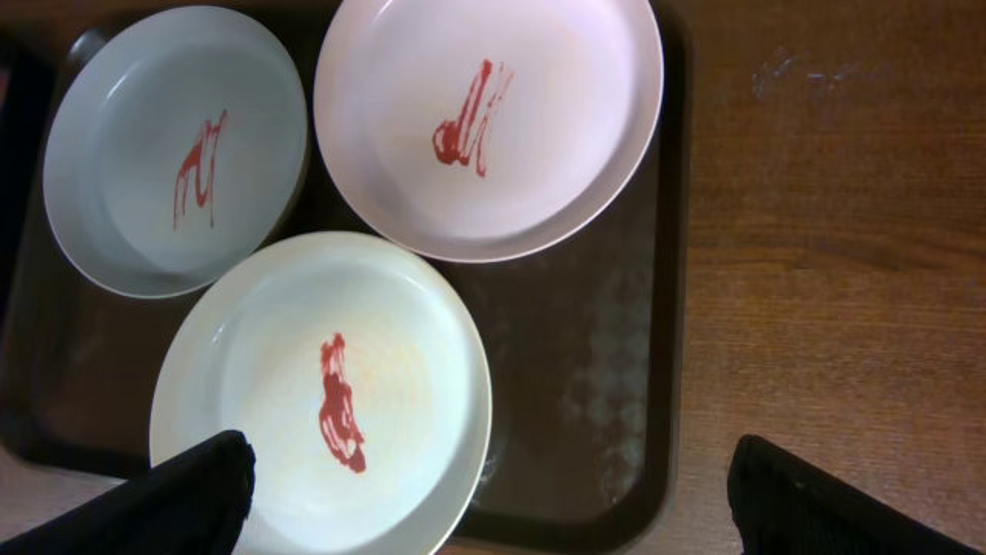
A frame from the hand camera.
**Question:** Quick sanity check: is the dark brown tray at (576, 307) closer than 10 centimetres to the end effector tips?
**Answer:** no

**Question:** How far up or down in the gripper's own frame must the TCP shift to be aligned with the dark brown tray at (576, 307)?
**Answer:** 5.3 centimetres down

